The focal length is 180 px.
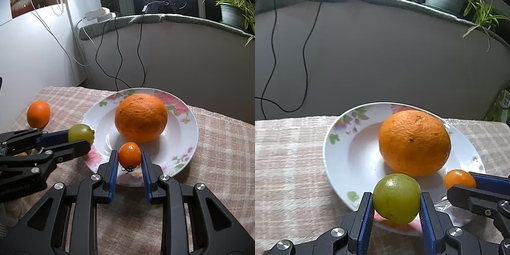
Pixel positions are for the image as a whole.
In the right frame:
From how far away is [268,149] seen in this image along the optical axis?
186 millimetres

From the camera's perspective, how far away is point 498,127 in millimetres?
360

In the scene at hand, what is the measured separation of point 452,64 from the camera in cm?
58.4

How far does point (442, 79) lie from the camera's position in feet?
2.025

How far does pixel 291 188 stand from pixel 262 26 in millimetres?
415

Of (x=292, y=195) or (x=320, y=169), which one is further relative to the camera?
(x=320, y=169)

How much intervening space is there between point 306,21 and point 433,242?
487 mm

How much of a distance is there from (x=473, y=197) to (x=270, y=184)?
18.5cm

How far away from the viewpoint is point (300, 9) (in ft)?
1.131

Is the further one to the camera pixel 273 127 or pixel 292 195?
pixel 273 127

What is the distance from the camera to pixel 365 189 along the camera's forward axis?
0.158 metres

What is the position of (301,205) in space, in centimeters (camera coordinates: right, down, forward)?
(-7.6, 6.9, 14.6)

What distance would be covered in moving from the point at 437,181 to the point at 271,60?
47.2 cm

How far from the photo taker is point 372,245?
131mm

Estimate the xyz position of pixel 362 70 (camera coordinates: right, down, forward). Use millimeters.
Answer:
(-59, -168, 519)

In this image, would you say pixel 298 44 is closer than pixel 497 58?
Yes

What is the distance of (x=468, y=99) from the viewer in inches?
28.26
